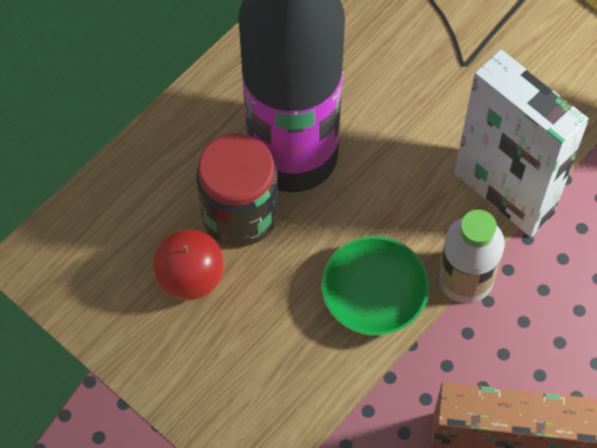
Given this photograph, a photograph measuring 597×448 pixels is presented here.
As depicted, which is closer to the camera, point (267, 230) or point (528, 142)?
point (528, 142)

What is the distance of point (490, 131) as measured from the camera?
51.24 inches

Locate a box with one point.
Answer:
[518,142]

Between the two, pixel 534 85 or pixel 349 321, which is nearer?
pixel 534 85

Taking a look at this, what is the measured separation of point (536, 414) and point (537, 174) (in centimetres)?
21.2

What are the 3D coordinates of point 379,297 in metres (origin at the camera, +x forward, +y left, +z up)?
(1.358, -0.074, -0.067)

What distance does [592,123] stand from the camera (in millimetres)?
1440

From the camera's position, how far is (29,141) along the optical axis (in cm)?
226.2

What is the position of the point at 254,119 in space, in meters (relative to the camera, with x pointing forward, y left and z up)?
(1.312, 0.039, 0.093)

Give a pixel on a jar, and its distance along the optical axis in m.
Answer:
(238, 189), 1.298 m

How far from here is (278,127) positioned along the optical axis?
129.7cm

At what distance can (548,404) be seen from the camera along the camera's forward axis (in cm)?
123.1

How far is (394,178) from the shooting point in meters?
1.415

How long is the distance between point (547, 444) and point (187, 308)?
35.0cm

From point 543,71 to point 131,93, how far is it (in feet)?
3.189

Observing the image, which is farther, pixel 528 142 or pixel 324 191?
pixel 324 191

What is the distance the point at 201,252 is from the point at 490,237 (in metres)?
0.257

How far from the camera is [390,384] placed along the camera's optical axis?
132.8cm

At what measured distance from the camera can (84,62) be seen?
232.2 cm
